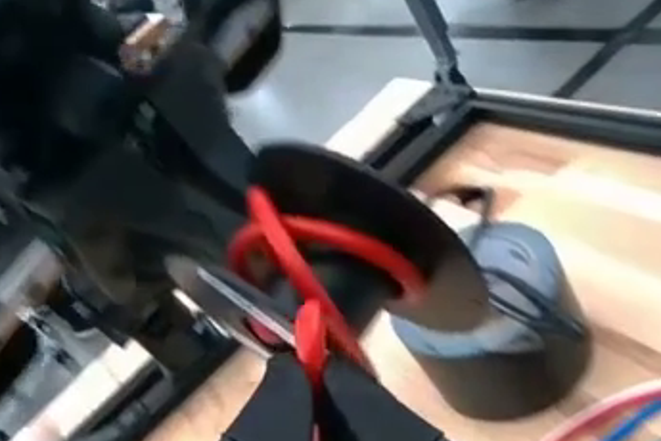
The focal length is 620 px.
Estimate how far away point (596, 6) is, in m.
2.00
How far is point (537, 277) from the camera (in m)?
0.35
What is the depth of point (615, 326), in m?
0.39
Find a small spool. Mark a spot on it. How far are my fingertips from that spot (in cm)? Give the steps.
Where the fingertips would meet: pixel (316, 383), depth ≈ 10.9 cm
Small spool: pixel (502, 369), depth ≈ 34.4 cm
Ahead = object depth - fingertip depth = 34.4 - 10.9 = 23.5 cm
Right of the fingertips ≈ 12.6 cm
Down from the fingertips ≈ 3.2 cm
Distance = √(ahead² + right² + down²) = √(23.5² + 12.6² + 3.2²) = 26.9 cm
